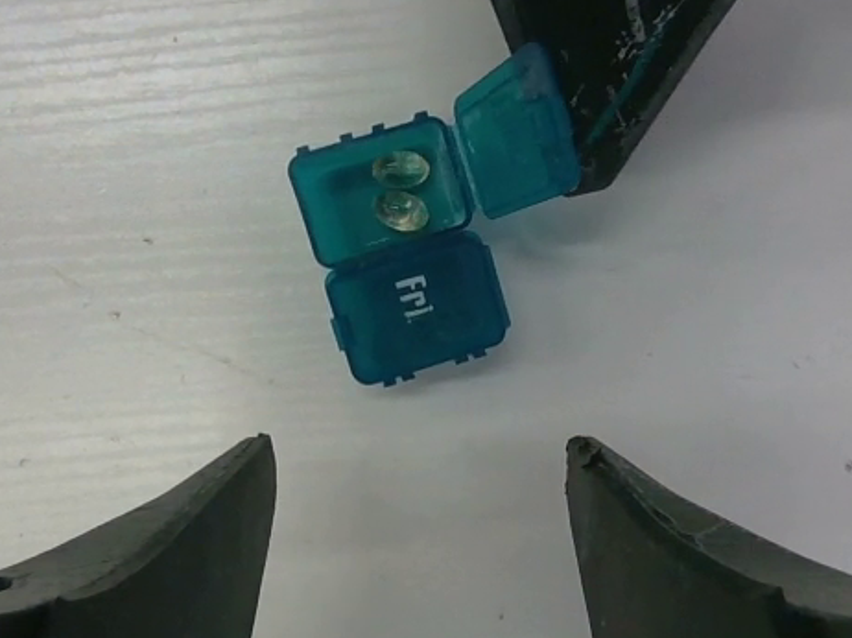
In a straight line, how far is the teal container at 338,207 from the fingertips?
It's 5.8 cm.
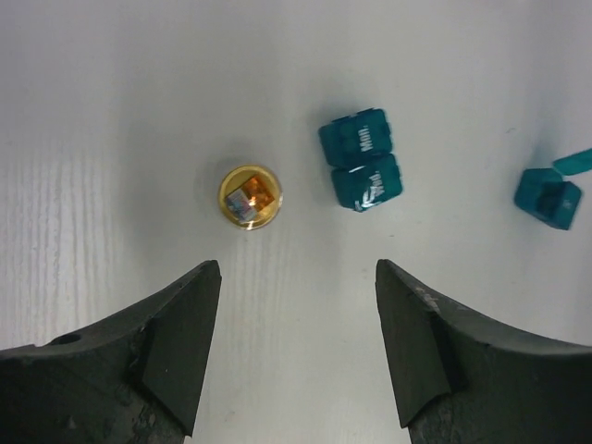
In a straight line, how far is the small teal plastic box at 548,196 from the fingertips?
It's 26.8 cm.
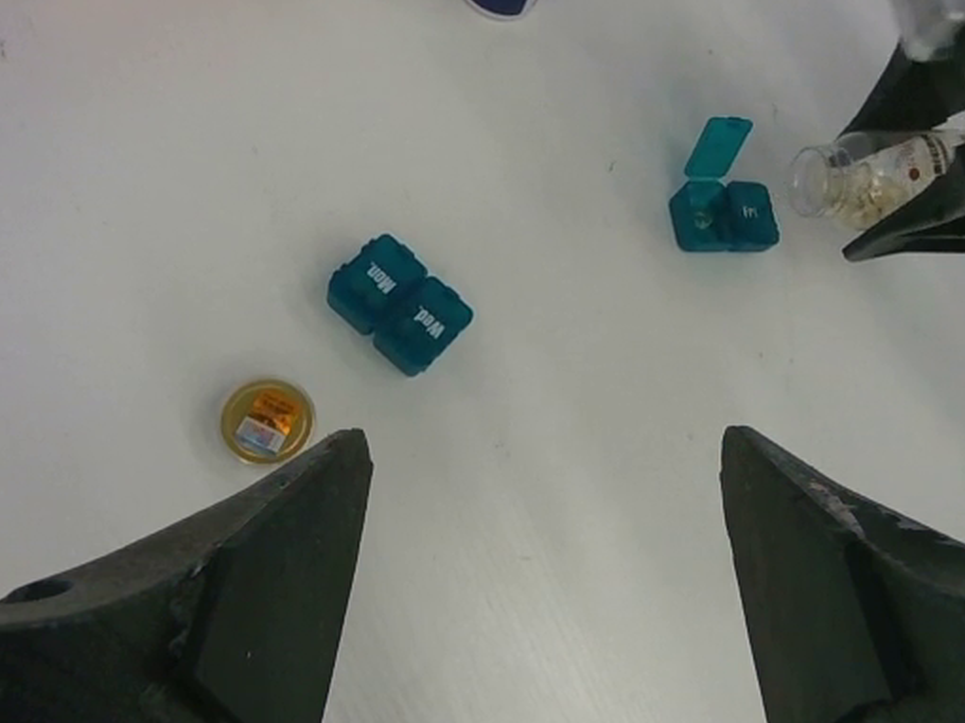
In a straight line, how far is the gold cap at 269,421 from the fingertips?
It's 19.0 cm.
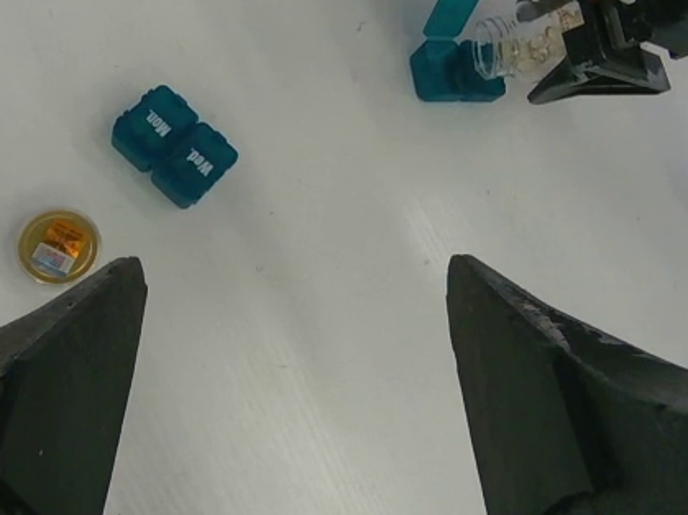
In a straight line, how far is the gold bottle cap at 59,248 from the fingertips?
It's 19.0 cm.
